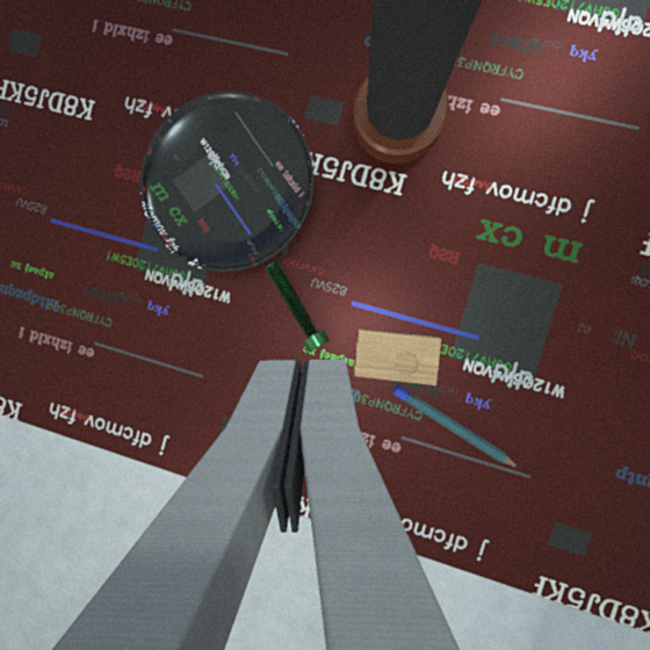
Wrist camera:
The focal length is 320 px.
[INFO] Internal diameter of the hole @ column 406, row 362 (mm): 21
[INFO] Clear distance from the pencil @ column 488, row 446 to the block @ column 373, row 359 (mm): 10
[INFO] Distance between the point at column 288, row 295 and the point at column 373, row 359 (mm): 104
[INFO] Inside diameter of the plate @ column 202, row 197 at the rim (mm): 175
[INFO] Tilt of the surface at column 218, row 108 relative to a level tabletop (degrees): 28
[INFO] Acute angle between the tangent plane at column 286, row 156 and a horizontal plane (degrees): 21
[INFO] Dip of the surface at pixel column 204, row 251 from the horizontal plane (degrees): 23
